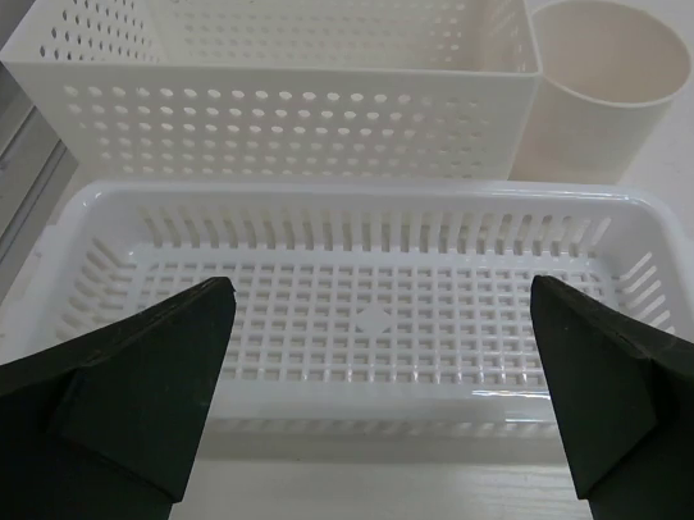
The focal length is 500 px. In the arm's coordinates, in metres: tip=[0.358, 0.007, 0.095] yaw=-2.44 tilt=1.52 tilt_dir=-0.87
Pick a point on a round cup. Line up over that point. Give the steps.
Round cup: pixel (615, 64)
Spot straight below the gripper: (380, 380)
Error right in the picture ≈ 0.123 m
Error up in the picture ≈ 0.152 m
Picture right, in the arm's axes = (cos(yaw), sin(yaw)) = (cos(-2.44), sin(-2.44)) = (-0.764, -0.645)
Picture up, in the arm's axes = (-sin(yaw), cos(yaw)) = (0.645, -0.764)
Move = error right × picture right + error up × picture up = 0.123 × (-0.764, -0.645) + 0.152 × (0.645, -0.764) = (0.004, -0.195) m
Goal = tip + move = (0.358, 0.007) + (0.004, -0.195) = (0.362, -0.188) m
Distance to move = √(0.004² + (-0.195)²) = 0.195 m
Lined up already (within 0.02 m)? 0.195 ≥ 0.02, so no
